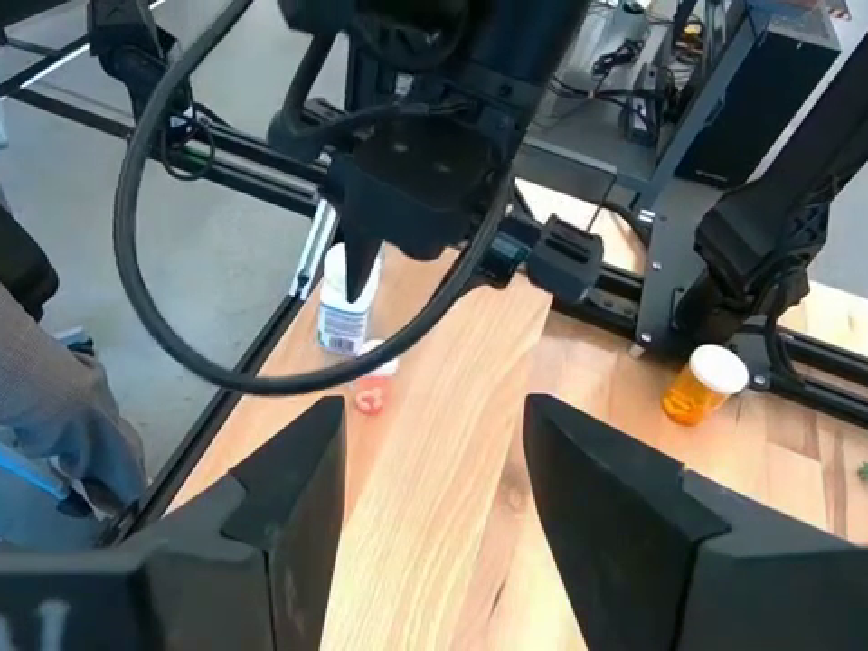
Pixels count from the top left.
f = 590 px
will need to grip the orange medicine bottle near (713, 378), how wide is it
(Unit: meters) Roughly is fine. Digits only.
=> 0.04
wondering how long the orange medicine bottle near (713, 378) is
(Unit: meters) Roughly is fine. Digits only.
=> 0.08
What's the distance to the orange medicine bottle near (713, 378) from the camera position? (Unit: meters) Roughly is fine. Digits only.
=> 0.48
